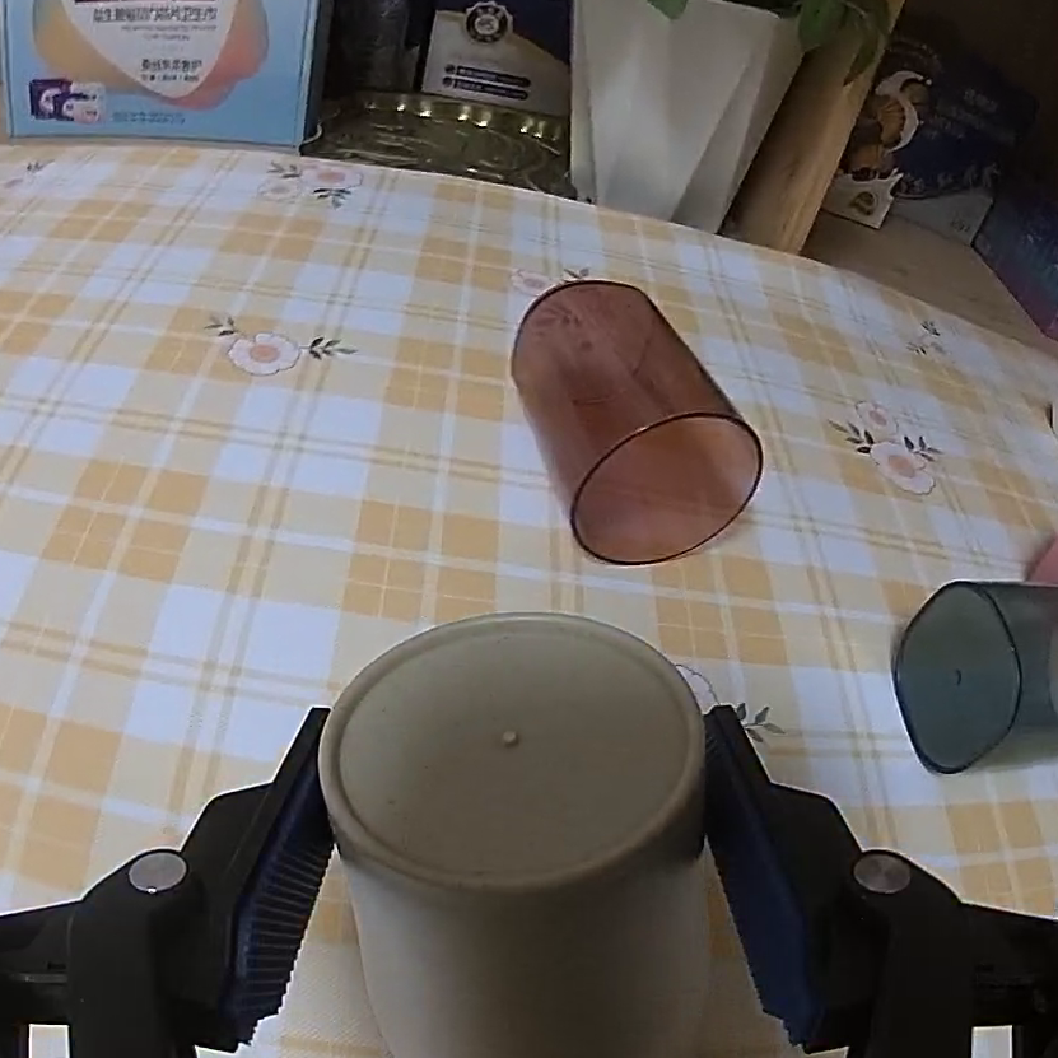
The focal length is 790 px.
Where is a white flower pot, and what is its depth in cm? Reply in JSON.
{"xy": [675, 101], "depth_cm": 44.4}
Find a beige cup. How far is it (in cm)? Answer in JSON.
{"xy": [506, 767], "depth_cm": 9.7}
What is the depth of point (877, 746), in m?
0.246
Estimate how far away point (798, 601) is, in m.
0.285
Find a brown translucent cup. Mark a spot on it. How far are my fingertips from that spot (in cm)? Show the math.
Where the fingertips would meet: at (517, 724), depth ≈ 13.1 cm
Brown translucent cup: at (653, 462), depth ≈ 24.7 cm
Ahead = object depth − fingertip depth = 24.7 − 13.1 = 11.6 cm
Right of the fingertips ≈ 4.3 cm
Down from the fingertips ≈ -5.3 cm
Distance = √(ahead² + right² + down²) = √(11.6² + 4.3² + (-5.3)²) = 13.5 cm
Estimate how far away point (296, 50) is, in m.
0.483
